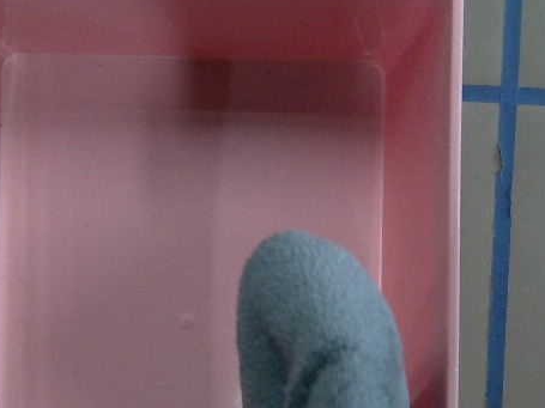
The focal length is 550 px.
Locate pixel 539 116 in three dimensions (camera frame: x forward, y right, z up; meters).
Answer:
(0.334, 0.160, 0.053)

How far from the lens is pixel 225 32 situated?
29.7 cm

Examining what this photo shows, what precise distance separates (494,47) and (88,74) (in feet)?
0.795

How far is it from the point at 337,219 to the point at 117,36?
0.527ft

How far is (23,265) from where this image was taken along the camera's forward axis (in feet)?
1.061

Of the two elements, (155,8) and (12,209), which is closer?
(155,8)

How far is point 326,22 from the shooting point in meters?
0.281

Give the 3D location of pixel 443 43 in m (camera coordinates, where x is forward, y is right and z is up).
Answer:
(0.240, 0.074, 0.069)

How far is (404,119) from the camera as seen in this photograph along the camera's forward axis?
0.967 ft

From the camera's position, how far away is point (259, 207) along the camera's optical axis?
1.072 feet

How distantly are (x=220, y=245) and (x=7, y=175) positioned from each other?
5.17 inches

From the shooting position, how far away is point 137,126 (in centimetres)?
32.7

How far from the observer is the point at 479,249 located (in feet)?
1.088

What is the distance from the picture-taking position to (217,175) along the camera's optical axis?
12.88 inches

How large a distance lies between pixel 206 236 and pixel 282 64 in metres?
0.112

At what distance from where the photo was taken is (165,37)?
30.6 centimetres

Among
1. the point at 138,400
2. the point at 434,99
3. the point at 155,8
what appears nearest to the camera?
the point at 434,99

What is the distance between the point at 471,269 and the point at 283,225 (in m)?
0.116

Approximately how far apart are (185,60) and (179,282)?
13.2 cm

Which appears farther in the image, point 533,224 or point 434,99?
point 533,224

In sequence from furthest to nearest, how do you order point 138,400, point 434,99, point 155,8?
point 138,400 > point 155,8 > point 434,99

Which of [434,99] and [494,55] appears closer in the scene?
[434,99]

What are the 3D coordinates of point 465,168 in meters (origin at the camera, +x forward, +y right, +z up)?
(0.333, 0.116, 0.022)
